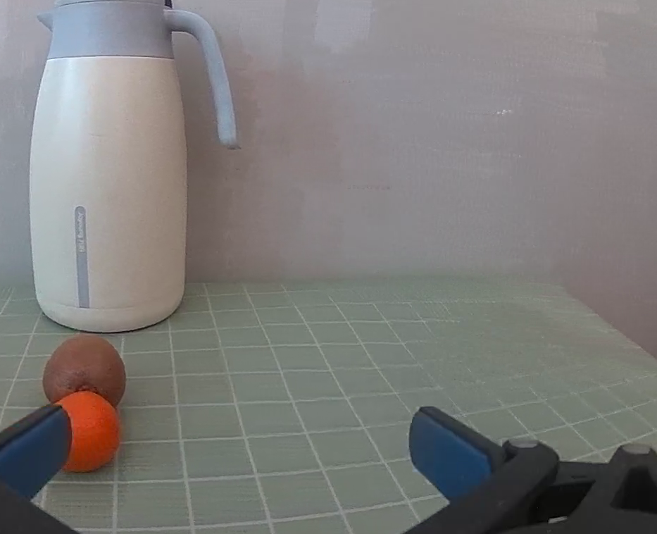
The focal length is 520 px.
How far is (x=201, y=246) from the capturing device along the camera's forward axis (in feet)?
1.63

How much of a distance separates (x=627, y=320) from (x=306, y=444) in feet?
2.17

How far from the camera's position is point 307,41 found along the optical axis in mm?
468

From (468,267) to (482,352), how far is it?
0.638 feet

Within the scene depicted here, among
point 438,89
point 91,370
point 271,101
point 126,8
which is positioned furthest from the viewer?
point 438,89

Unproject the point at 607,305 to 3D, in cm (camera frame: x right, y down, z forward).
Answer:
(41.9, 5.2, 70.3)

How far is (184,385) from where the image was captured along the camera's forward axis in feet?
1.06

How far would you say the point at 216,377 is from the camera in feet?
1.10

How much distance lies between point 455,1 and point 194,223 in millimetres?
363

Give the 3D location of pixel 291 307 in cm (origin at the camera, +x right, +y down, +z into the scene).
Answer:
(-3.1, 3.5, 45.2)

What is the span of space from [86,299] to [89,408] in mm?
147

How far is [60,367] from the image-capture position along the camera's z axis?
0.25 meters

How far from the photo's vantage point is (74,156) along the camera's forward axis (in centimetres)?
32.8

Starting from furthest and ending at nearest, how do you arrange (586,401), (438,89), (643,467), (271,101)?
(438,89), (271,101), (586,401), (643,467)

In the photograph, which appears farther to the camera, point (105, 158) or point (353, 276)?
point (353, 276)

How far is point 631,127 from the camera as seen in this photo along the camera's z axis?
0.62 metres

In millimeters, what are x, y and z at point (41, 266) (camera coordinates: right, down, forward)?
(-217, -2, 357)

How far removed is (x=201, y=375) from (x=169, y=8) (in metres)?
0.27

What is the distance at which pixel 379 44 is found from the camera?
49.0cm

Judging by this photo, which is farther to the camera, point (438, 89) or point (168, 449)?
point (438, 89)

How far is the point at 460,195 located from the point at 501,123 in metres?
0.10

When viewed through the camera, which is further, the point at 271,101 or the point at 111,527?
the point at 271,101

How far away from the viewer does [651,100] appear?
2.050ft
